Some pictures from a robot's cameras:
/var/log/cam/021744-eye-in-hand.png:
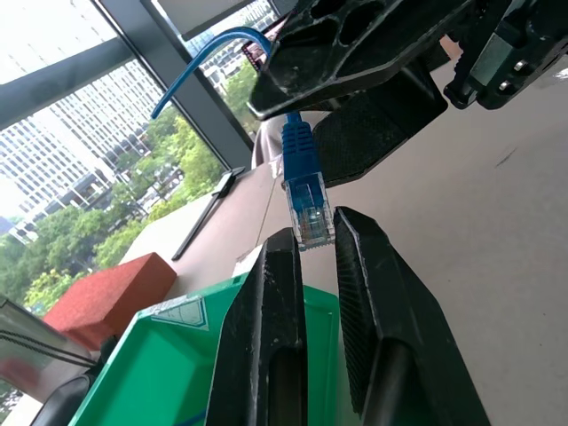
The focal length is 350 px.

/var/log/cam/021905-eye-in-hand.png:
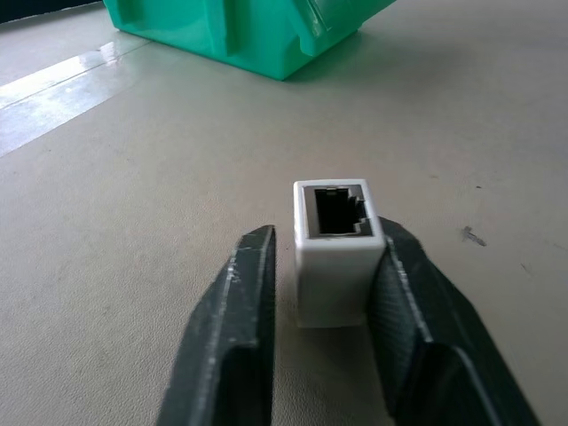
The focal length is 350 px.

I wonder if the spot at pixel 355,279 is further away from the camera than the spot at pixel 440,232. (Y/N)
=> N.
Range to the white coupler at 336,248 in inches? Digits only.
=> 3.0
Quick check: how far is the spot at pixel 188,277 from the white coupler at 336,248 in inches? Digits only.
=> 1.9
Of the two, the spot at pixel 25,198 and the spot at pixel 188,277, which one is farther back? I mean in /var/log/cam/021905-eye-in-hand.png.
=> spot at pixel 25,198
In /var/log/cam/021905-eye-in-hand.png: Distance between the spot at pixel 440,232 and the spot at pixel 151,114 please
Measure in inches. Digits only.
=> 5.5
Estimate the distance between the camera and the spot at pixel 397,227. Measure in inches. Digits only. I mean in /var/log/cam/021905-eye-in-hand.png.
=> 3.6
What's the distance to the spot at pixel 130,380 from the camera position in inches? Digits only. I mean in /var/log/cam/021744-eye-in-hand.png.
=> 10.8
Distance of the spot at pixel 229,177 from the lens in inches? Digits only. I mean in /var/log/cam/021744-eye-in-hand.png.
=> 27.8
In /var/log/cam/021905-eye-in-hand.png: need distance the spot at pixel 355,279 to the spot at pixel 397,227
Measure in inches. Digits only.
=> 0.7
